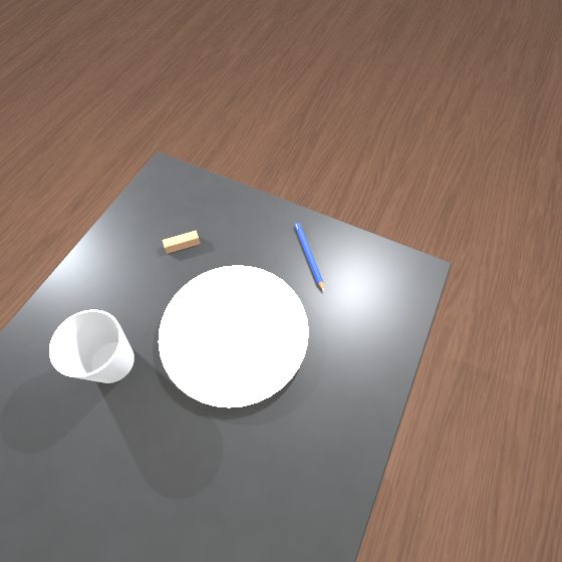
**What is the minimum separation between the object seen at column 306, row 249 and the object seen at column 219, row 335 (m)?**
0.04 m

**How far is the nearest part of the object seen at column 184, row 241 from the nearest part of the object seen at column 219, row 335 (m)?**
0.06 m

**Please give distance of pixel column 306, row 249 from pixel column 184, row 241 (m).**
0.18 m

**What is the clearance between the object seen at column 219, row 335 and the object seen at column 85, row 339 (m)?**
0.03 m

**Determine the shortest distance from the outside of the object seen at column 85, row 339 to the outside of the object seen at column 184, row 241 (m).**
0.14 m

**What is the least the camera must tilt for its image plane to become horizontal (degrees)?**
28°

